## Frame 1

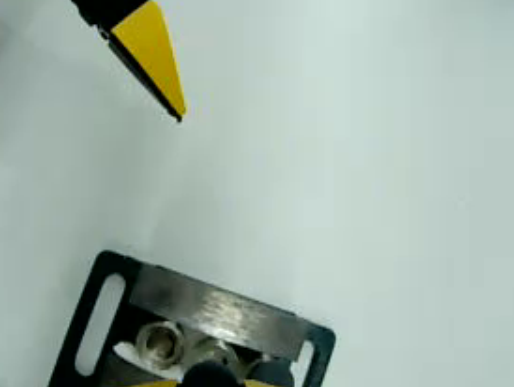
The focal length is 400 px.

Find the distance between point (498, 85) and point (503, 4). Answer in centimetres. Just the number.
14
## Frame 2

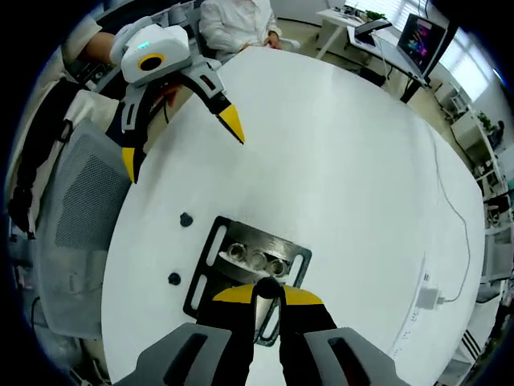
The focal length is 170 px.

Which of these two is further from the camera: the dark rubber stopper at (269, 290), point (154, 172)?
point (154, 172)
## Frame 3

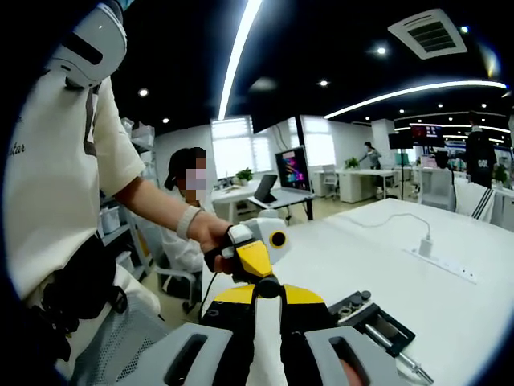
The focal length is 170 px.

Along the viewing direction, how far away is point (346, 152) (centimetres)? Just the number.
513
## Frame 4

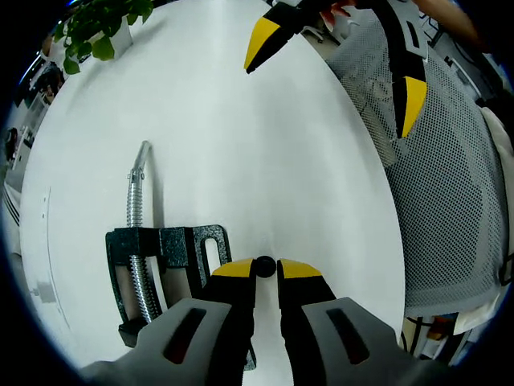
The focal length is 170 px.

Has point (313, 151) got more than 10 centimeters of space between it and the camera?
yes
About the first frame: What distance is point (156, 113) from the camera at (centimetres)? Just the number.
23
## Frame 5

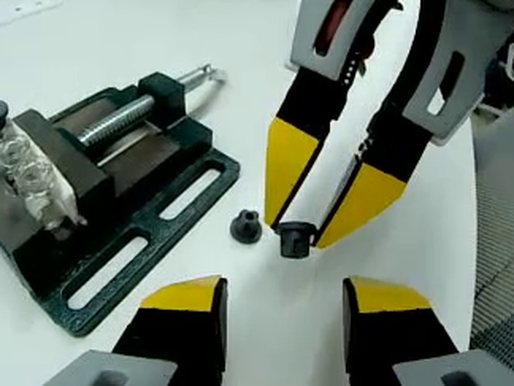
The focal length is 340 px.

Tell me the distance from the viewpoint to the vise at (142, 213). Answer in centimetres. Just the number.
18
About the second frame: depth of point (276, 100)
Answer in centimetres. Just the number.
29
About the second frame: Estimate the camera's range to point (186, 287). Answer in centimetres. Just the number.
20
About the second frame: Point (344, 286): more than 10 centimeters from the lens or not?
yes
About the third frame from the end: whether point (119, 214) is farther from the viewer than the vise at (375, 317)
yes
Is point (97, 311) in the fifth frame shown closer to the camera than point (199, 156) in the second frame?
yes
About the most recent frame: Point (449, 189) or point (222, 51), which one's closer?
point (449, 189)
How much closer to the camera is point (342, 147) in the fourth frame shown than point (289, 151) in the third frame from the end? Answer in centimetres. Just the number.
75
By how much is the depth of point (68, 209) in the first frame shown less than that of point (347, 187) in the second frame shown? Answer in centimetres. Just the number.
4
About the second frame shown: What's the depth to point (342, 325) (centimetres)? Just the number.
19
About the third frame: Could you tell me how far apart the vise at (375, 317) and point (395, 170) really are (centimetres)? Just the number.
423
